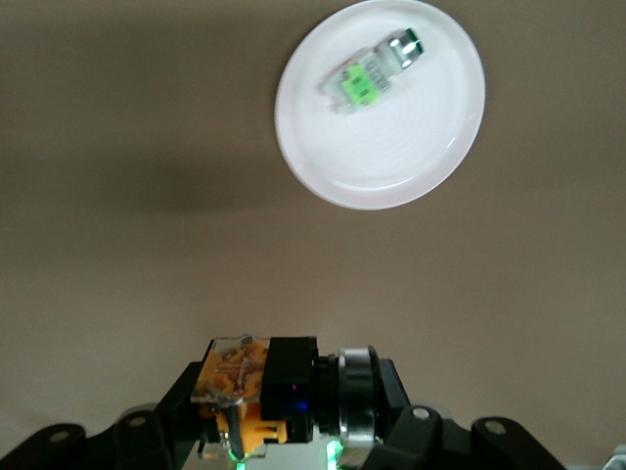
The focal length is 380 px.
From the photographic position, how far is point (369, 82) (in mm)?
306

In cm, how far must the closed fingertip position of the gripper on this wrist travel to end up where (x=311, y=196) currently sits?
25.1

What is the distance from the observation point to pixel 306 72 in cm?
32.3

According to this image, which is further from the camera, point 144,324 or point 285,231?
point 144,324

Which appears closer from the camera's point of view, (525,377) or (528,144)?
(528,144)

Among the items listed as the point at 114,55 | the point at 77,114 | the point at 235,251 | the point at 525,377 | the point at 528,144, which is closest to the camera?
the point at 114,55

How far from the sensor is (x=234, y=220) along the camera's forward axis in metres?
0.406

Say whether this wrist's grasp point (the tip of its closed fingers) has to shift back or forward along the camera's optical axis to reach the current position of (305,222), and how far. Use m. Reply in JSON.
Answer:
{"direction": "forward", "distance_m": 0.246}

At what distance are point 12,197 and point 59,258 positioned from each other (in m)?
0.079

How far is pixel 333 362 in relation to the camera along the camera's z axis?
139 mm

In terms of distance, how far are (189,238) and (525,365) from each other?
51.2cm

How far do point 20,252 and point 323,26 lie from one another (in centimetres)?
39.9

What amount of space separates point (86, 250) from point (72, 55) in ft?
0.670

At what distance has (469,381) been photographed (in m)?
0.575

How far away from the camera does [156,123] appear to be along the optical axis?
346 millimetres

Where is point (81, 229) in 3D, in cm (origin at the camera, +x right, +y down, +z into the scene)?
(-25.1, -0.7, 40.3)

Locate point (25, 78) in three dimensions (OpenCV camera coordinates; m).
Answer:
(-0.247, -0.135, 0.320)

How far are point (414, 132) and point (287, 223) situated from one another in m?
0.159

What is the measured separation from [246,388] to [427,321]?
41.5 cm

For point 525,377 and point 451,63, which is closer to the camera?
point 451,63

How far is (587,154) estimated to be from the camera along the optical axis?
0.379 meters

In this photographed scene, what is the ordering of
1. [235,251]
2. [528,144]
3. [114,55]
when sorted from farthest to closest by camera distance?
[235,251], [528,144], [114,55]

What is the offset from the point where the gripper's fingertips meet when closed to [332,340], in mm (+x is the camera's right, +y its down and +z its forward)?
(34, 81, 350)

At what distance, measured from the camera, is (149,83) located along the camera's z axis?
32.7cm

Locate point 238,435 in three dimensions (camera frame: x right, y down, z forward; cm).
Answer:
(-2.6, 6.8, 12.8)

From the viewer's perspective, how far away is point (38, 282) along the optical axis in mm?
440

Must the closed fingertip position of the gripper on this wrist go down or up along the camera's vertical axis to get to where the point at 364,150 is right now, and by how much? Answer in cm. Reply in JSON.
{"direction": "up", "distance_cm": 14.3}
